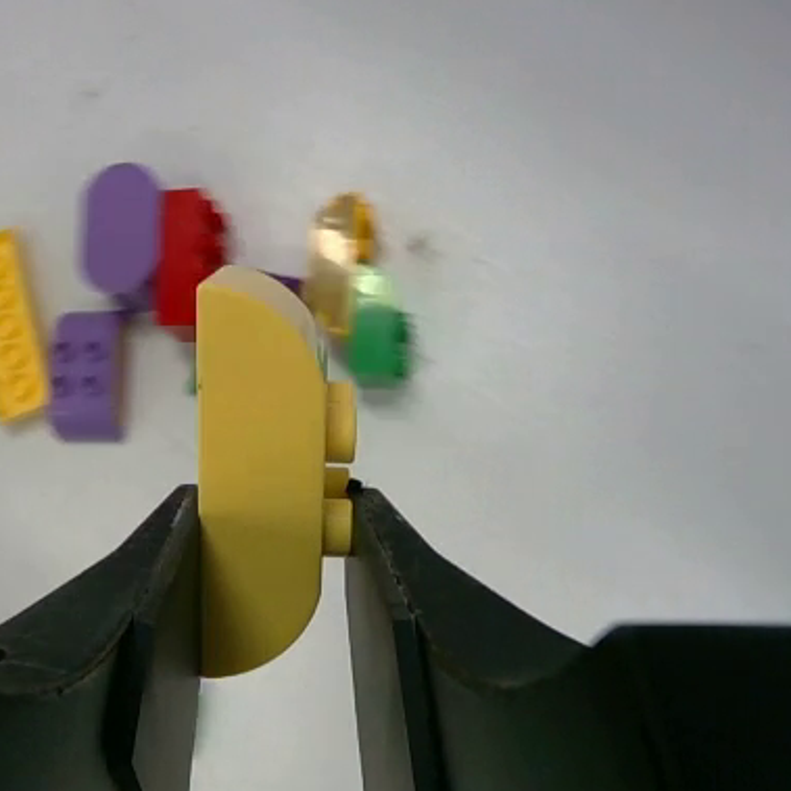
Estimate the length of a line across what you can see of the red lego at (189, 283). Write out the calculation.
Actual span: about 6.5 cm
Opposite edges: (185, 339), (197, 191)
Span in the image = sqrt((197 - 185)^2 + (339 - 191)^2) = 148 px
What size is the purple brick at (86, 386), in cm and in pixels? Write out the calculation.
Actual span: about 5.8 cm
Opposite edges: (86, 314), (86, 439)
Span in the image = 439 - 314 = 125 px
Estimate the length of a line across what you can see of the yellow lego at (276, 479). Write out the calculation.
Actual span: about 5.8 cm
Opposite edges: (273, 280), (279, 653)
Span in the image = sqrt((279 - 273)^2 + (653 - 280)^2) = 373 px
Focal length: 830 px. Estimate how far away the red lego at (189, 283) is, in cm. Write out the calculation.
Distance = focal length * actual span / span in the image = 830 * 6.5 / 148 = 36.5 cm
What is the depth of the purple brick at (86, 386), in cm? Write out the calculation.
Distance = focal length * actual span / span in the image = 830 * 5.8 / 125 = 38.5 cm
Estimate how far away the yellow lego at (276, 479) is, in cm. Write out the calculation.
Distance = focal length * actual span / span in the image = 830 * 5.8 / 373 = 12.9 cm
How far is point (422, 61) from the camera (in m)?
0.385
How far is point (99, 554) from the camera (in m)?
0.375
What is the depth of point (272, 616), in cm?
12.7
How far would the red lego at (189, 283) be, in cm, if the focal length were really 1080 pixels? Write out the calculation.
Distance = focal length * actual span / span in the image = 1080 * 6.5 / 148 = 47.4 cm
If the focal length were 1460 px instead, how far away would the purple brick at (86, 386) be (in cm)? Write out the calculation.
Distance = focal length * actual span / span in the image = 1460 * 5.8 / 125 = 67.7 cm
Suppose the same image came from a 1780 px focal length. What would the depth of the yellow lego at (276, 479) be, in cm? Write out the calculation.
Distance = focal length * actual span / span in the image = 1780 * 5.8 / 373 = 27.7 cm
